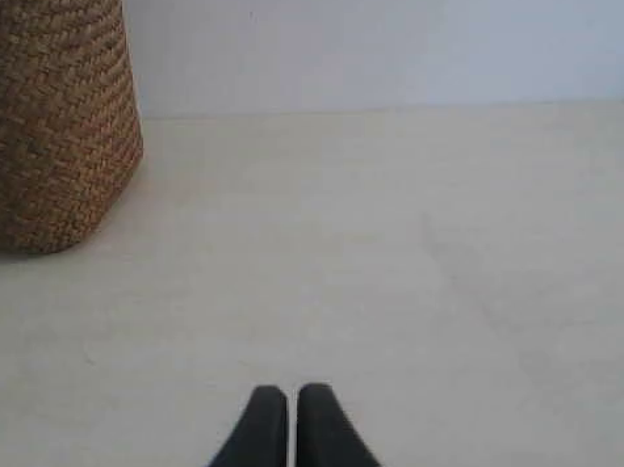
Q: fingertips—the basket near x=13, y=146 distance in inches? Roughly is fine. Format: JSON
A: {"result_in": 14}
